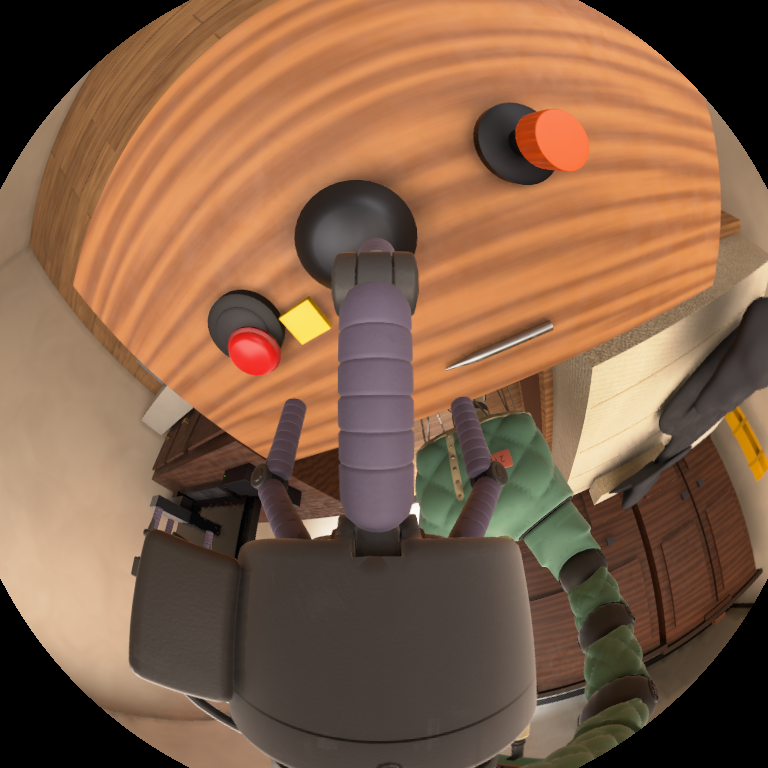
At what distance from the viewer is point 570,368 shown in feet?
2.143

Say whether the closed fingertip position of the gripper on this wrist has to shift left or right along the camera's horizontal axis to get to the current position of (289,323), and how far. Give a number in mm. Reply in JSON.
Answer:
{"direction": "left", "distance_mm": 117}

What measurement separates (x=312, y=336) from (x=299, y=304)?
0.158ft

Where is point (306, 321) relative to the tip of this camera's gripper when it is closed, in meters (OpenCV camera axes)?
(-0.094, -0.069, 0.176)

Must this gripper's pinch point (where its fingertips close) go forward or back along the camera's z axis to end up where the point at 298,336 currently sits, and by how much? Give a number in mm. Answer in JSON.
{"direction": "forward", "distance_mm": 191}

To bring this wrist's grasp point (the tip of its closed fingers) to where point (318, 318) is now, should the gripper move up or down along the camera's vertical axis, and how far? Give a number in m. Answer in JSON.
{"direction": "up", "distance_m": 0.071}

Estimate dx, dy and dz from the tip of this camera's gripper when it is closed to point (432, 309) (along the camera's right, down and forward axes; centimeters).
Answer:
(6.4, -8.5, 18.2)

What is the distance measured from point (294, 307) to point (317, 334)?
0.047 meters

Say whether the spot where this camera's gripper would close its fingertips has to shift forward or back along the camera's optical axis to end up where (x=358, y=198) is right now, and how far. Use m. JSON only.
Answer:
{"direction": "forward", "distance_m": 0.033}

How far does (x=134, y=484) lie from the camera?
3.818 ft

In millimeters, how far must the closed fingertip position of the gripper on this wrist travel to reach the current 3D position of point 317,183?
216

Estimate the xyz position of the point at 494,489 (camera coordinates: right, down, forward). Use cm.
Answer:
(5.1, 4.9, 10.6)

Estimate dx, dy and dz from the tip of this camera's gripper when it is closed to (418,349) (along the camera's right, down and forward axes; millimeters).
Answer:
(51, -39, 227)

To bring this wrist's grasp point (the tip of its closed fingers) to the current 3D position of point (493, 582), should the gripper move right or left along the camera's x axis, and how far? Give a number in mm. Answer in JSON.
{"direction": "right", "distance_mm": 23}

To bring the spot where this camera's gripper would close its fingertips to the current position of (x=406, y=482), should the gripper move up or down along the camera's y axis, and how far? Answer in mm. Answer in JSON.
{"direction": "down", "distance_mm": 26}

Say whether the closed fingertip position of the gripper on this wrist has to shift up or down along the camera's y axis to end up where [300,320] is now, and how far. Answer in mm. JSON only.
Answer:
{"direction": "up", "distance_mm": 70}

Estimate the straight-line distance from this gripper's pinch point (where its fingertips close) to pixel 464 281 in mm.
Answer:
216

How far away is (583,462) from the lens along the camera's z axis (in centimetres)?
90.0

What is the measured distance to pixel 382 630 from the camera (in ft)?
0.086

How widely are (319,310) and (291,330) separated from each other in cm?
4.7
